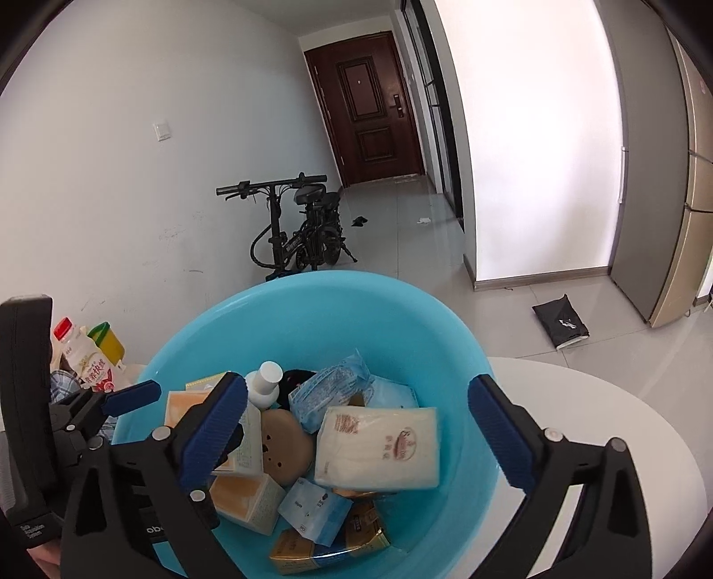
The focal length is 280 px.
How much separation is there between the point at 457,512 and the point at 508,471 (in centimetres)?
4.1

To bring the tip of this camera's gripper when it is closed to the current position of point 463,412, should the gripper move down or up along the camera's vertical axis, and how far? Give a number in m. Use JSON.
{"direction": "down", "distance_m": 0.026}

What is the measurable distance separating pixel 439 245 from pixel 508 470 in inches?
78.44

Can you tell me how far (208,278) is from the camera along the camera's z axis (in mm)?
1176

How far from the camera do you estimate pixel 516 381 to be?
0.795 feet

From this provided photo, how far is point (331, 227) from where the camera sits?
1750mm

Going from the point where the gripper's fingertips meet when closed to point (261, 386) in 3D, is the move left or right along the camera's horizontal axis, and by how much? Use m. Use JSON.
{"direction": "left", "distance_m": 0.086}

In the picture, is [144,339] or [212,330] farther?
[144,339]

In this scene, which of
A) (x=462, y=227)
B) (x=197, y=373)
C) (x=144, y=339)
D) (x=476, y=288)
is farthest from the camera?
(x=462, y=227)

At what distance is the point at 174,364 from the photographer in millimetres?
230

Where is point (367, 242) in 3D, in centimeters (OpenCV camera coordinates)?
(10.3, -45.9, 224.2)

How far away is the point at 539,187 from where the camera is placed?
1.020m

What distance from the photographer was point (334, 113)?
3.122 m

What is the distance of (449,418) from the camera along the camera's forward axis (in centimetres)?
14.5

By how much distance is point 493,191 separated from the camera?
1.092 m

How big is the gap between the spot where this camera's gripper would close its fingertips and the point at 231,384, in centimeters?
6.0

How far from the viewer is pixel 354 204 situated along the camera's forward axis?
3106 mm

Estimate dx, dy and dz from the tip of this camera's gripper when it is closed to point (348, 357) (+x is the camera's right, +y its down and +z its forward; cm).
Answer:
(-0.8, 1.8, 11.8)

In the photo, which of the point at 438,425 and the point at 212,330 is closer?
the point at 438,425

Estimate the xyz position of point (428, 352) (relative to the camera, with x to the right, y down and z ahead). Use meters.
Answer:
(0.052, 0.040, 0.189)

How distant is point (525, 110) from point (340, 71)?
3038mm

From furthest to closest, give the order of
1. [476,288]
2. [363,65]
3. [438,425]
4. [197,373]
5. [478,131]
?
[363,65], [476,288], [478,131], [197,373], [438,425]

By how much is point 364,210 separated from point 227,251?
1.822 m

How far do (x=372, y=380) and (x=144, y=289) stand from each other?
1.005 m

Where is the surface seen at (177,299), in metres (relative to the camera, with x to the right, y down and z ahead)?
(-0.747, 0.006, 0.976)

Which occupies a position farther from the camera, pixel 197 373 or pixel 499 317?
pixel 499 317

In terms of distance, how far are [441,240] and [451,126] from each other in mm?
927
